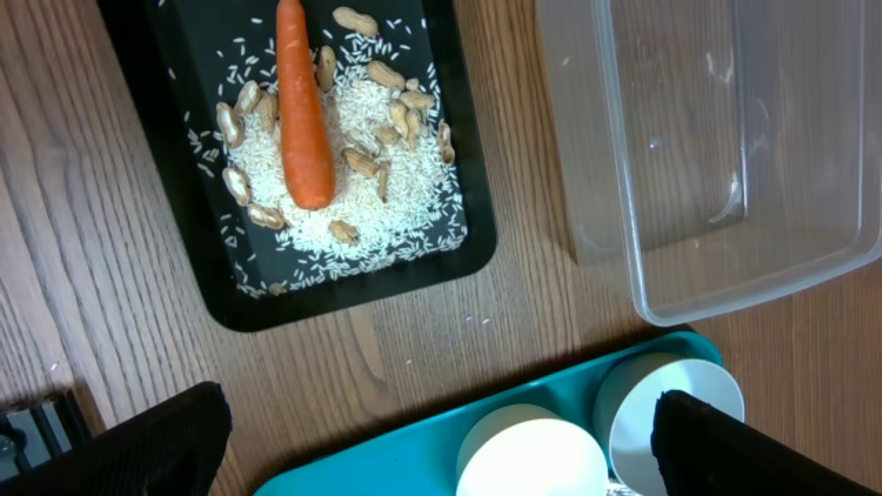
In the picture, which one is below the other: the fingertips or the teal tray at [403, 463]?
the teal tray at [403, 463]
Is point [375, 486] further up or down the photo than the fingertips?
down
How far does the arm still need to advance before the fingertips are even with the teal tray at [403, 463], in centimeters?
roughly 17.2 centimeters
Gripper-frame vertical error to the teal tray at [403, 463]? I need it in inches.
down by 9.3 inches
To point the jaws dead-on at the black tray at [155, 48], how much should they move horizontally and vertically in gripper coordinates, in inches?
left by 6.8 inches / up by 2.5 inches
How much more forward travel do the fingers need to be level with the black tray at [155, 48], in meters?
roughly 0.219 meters
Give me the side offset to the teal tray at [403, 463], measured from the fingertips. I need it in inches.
left by 1.2 inches
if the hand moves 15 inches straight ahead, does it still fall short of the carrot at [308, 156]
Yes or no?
no
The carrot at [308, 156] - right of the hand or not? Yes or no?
no
